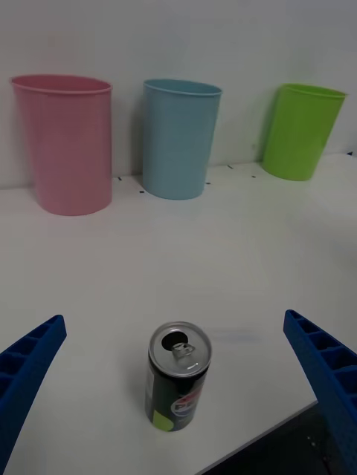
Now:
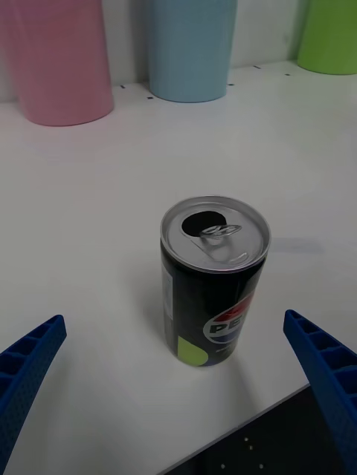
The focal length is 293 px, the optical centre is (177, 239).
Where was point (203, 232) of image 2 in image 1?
[173, 348]
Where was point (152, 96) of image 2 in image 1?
[144, 191]
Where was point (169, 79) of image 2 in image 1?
[158, 181]
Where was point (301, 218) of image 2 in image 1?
[250, 314]
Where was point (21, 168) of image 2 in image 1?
[36, 255]
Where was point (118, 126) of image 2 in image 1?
[115, 218]
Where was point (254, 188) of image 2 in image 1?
[218, 285]
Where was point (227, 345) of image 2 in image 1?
[186, 417]
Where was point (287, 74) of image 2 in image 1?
[253, 176]
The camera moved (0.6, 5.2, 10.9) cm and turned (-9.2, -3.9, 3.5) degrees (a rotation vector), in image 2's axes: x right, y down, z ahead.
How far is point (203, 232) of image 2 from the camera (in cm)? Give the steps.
Match in image 1: (173, 348)
Lens distortion: small
With the camera's turn undone = (173, 348) rotated by (9.2, 3.9, -3.5) degrees = (198, 297)
Parallax in y = 297 - 232 = 65 px
Pixels from centre = 297 - 239 = 58 px
Depth = (focal length * move down - pixels from centre * move ahead) / parallax = (293 * 5.2 - 58 * 10.9) / 65 = (1523.6 - 632.2) / 65 = 891.4 / 65 = 13.7 cm
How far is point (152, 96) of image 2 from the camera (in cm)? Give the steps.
Match in image 1: (144, 191)
Lens distortion: small
With the camera's turn undone = (144, 191) rotated by (9.2, 3.9, -3.5) degrees = (159, 143)
Parallax in y = 143 - 96 = 47 px
Pixels from centre = 143 - 239 = -96 px
Depth = (focal length * move down - pixels from centre * move ahead) / parallax = (293 * 5.2 - (-96) * 10.9) / 47 = (1523.6 - (-1046.4)) / 47 = 2570 / 47 = 54.7 cm
